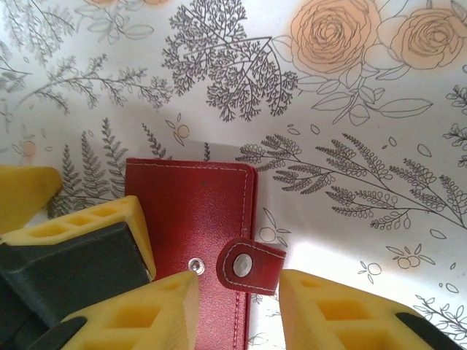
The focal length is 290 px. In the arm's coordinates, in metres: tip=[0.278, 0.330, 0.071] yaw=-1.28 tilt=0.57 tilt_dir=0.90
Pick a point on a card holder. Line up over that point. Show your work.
Card holder: at (193, 208)
Where the gripper would land: (266, 254)
Offset right in the picture ~ -0.037 m
Offset up in the picture ~ 0.020 m
Picture right, in the arm's axes = (cos(yaw), sin(yaw)) = (cos(-1.28), sin(-1.28)) = (0.287, -0.958)
Picture up, in the arm's axes = (-sin(yaw), cos(yaw)) = (0.958, 0.287)
Move = offset right * picture right + offset up * picture up = -0.037 * (0.287, -0.958) + 0.020 * (0.958, 0.287) = (0.009, 0.041) m
Target = tip + move = (0.278, 0.330) + (0.009, 0.041) = (0.287, 0.371) m
Length of the move = sqrt(0.009**2 + 0.041**2) = 0.042 m
Lined up before moving (within 0.02 m)? 0.042 >= 0.02, so no
